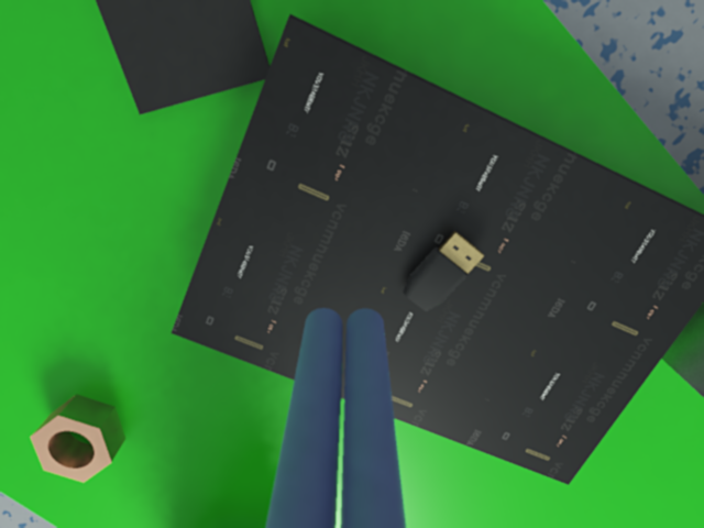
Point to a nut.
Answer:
(73, 450)

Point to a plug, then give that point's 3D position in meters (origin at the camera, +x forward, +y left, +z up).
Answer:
(441, 272), at (0.196, -0.033, -0.003)

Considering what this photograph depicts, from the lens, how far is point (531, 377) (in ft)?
0.72

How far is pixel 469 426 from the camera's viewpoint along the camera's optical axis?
22.8 centimetres

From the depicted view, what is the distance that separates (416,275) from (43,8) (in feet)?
0.55

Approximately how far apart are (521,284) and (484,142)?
2.25 inches

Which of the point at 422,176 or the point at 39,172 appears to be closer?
the point at 422,176

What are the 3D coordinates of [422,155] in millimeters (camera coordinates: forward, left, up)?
(189, -25, 38)

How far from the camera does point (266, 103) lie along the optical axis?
0.18 meters

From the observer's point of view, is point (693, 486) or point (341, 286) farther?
point (693, 486)

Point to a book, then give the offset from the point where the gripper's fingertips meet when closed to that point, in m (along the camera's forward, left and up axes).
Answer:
(393,195), offset (0.078, -0.017, 0.043)

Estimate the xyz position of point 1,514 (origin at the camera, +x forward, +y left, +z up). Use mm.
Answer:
(276, 181, -129)

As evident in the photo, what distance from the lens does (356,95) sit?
182 mm

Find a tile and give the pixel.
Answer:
(184, 47)

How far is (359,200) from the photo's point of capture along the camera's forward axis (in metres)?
0.20

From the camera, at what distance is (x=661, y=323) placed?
0.694 ft

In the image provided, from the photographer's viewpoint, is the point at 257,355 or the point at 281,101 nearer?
the point at 281,101

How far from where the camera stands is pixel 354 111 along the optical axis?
7.24 inches

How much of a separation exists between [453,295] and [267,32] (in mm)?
121

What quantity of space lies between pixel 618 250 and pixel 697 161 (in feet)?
0.18

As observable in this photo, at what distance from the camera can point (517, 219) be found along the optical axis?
197 mm
